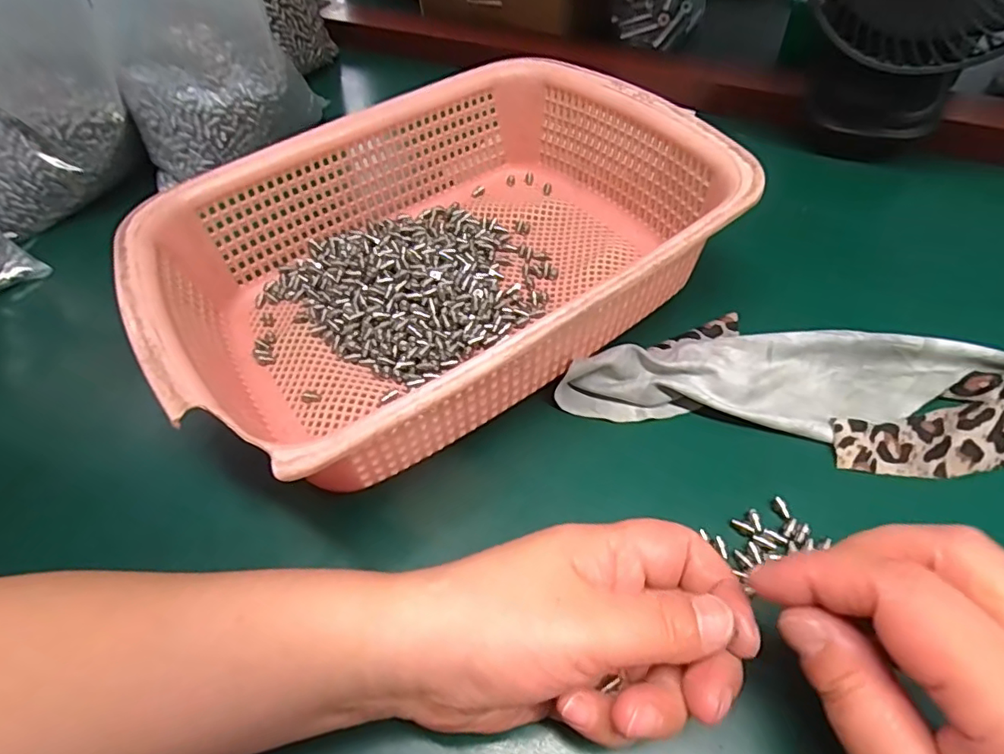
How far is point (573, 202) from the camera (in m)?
0.274
